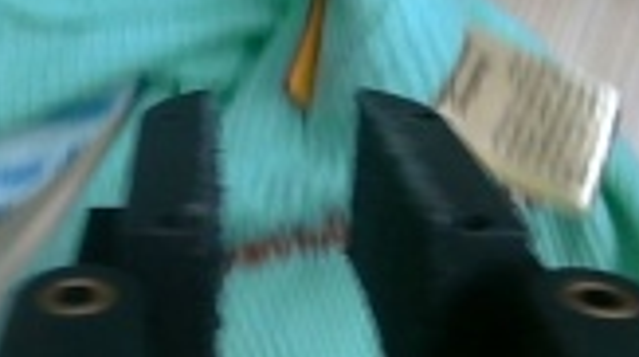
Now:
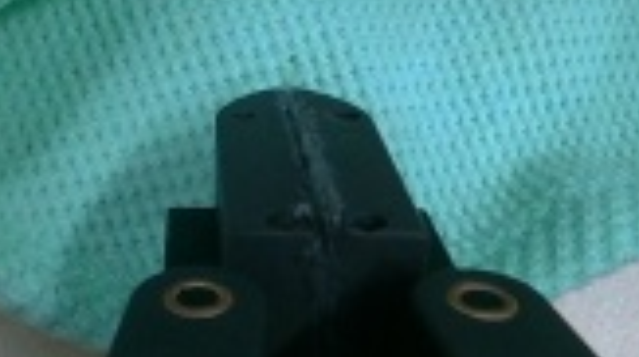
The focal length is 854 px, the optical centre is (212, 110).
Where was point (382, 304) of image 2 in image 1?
on the gripper
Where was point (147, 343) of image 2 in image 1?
on the gripper
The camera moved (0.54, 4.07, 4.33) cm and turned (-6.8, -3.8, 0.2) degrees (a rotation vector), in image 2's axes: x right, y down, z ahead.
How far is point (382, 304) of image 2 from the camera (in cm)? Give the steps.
Same point in image 1: it moves with the camera, so can't triangulate
Depth ≈ 7.5 cm
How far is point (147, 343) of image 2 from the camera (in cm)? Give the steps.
Same point in image 1: it moves with the camera, so can't triangulate
Depth ≈ 6.4 cm
